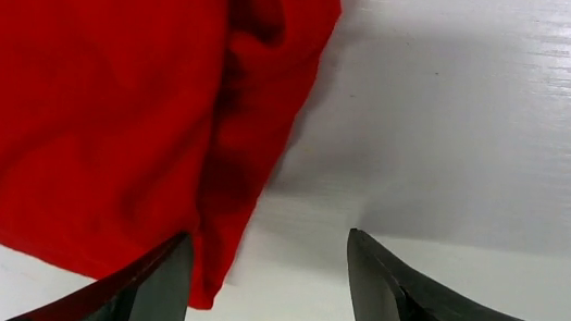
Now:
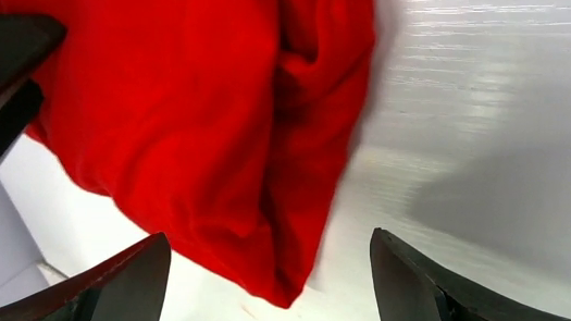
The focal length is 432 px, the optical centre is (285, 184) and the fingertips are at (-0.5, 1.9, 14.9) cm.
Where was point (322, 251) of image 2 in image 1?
[241, 248]
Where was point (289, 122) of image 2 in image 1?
[225, 111]
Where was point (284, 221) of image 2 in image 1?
[208, 221]
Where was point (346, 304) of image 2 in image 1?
[267, 294]
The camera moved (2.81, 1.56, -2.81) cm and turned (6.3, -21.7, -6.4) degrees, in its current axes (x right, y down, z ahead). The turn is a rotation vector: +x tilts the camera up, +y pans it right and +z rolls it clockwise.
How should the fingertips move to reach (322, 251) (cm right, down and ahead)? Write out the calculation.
In image 1: (241, 248)
Lens distortion: small
Without the rotation = (241, 248) rotated by (-6.3, 21.7, 6.4) degrees = (398, 305)
Disparity in x = 398 − 322 = 76 px
Pixels from centre = 398 − 285 = 113 px
Depth = (focal length × move right − pixels from centre × move ahead) ÷ disparity = (432 × 2.81 − 113 × (-2.81)) ÷ 76 = (1213.92 − (-317.53)) ÷ 76 = 1531.45 ÷ 76 = 20.2 cm
Right of the camera = (x − centre x) × depth ÷ focal length = (322 − 285) × 20.2 ÷ 432 = 1.7 cm
Down from the camera = (y − centre y) × depth ÷ focal length = (251 − 184) × 20.2 ÷ 432 = 3.1 cm
From the fingertips = (right, down, depth) − fingertips = (1.7, 3.1, 20.2) − (-0.5, 1.9, 14.9) = (2.2, 1.2, 5.3) cm
If I closed now, would that point be between the fingertips? no
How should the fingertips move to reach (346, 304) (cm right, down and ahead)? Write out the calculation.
In image 1: (267, 294)
Lens distortion: small
Without the rotation = (267, 294) rotated by (-6.3, 21.7, 6.4) degrees = (422, 361)
Disparity in x = 422 − 346 = 76 px
Pixels from centre = 422 − 285 = 137 px
Depth = (focal length × move right − pixels from centre × move ahead) ÷ disparity = (432 × 2.81 − 137 × (-2.81)) ÷ 76 = (1213.92 − (-384.97)) ÷ 76 = 1598.89 ÷ 76 = 21.0 cm
Right of the camera = (x − centre x) × depth ÷ focal length = (346 − 285) × 21.0 ÷ 432 = 3.0 cm
Down from the camera = (y − centre y) × depth ÷ focal length = (304 − 184) × 21.0 ÷ 432 = 5.8 cm
From the fingertips = (right, down, depth) − fingertips = (3.0, 5.8, 21.0) − (-0.5, 1.9, 14.9) = (3.5, 3.9, 6.1) cm
If I closed now, would that point be between the fingertips? no
